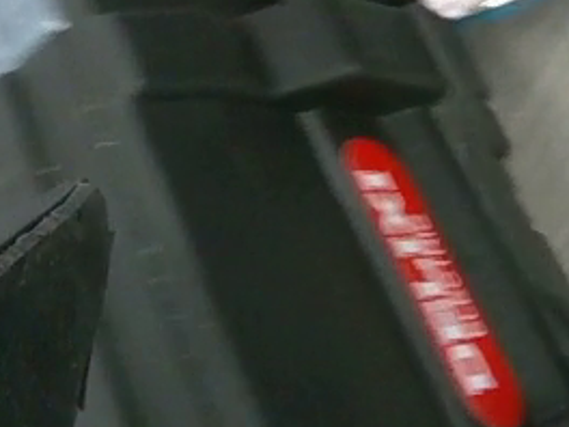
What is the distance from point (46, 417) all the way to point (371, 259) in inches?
4.12

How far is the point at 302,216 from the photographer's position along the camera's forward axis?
0.684 feet

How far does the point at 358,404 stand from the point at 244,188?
50 millimetres

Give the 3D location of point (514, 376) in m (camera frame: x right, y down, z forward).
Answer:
(0.056, 0.039, 0.227)

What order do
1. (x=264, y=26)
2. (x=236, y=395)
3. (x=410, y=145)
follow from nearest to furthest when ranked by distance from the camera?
(x=236, y=395) → (x=264, y=26) → (x=410, y=145)

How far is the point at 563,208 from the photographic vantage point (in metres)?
0.348

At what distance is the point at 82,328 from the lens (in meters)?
0.142

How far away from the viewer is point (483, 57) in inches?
14.44

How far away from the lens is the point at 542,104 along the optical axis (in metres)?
0.353

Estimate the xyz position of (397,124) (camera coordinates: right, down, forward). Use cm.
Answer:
(3.1, -2.4, 24.8)

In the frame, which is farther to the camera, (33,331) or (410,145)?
(410,145)

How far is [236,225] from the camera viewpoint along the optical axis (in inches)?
7.66

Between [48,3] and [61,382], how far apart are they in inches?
4.17

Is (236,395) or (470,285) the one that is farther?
(470,285)

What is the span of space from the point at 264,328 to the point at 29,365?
7.1 centimetres

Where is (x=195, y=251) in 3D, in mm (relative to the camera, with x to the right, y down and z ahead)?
(-17, 7, 187)

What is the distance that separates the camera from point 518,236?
249 mm

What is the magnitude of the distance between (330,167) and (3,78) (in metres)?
0.077

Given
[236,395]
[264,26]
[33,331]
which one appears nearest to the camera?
[33,331]

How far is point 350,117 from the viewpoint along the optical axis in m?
0.237

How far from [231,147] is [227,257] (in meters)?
0.027

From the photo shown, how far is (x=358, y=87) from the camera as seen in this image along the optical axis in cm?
23.1
